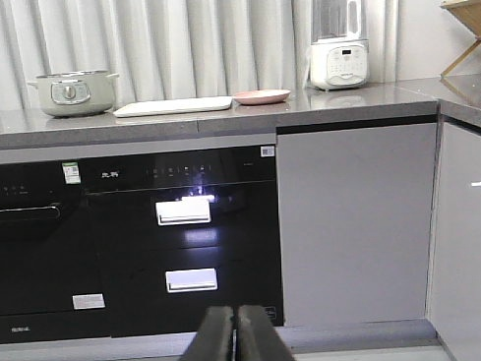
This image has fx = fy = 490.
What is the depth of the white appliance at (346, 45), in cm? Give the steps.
Real size ~ 20.1 cm
Opposite edges: (311, 45), (368, 45)
Size in pixels = 368 - 311 = 57 px
Distance = focal length * real size / size in pixels = 490 * 20.1 / 57 = 172.8 cm
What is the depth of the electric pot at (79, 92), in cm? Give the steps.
Real size ~ 23.7 cm
Opposite edges: (39, 95), (113, 91)
Size in pixels = sqrt((113 - 39)**2 + (95 - 91)**2) = 74 px
Distance = focal length * real size / size in pixels = 490 * 23.7 / 74 = 156.9 cm
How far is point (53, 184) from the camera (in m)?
1.482
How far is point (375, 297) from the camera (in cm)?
161.7
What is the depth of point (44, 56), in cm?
198.5
